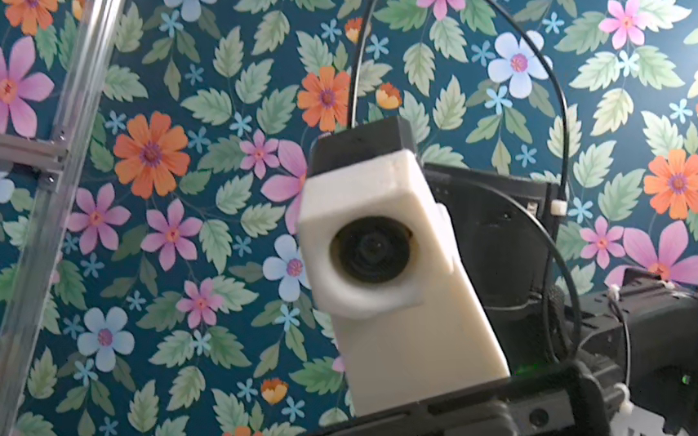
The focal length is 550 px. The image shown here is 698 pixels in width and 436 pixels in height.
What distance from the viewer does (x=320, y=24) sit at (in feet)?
2.70

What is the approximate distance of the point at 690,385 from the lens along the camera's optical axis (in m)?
0.42

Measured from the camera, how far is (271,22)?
0.84 m

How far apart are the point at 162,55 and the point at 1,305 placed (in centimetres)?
41.4

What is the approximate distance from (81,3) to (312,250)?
0.88 metres

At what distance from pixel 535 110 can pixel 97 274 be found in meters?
0.69

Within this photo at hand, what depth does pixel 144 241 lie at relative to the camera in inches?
34.47

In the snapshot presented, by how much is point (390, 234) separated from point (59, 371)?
89.5 cm

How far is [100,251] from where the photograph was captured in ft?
2.92

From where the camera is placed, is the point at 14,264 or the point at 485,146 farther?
the point at 14,264

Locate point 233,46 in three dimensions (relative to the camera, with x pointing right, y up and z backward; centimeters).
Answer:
(-16.5, 24.0, -85.7)

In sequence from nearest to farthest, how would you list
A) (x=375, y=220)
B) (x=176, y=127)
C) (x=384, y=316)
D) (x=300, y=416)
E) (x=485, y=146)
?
1. (x=375, y=220)
2. (x=384, y=316)
3. (x=485, y=146)
4. (x=300, y=416)
5. (x=176, y=127)

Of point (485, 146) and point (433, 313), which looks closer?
point (433, 313)

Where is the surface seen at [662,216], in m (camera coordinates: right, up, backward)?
(0.428, 0.000, -0.693)

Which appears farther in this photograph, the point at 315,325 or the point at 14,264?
the point at 14,264

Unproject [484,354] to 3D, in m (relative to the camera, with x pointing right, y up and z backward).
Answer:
(0.044, -0.041, -0.170)

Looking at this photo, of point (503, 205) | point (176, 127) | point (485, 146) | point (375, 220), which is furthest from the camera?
point (176, 127)

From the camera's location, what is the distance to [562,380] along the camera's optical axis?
0.17m

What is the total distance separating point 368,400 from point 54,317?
848mm

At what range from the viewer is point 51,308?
90.3 cm

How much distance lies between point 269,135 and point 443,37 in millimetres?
287

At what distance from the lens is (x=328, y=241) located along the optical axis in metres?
0.14

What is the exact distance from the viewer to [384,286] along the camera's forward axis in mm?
144
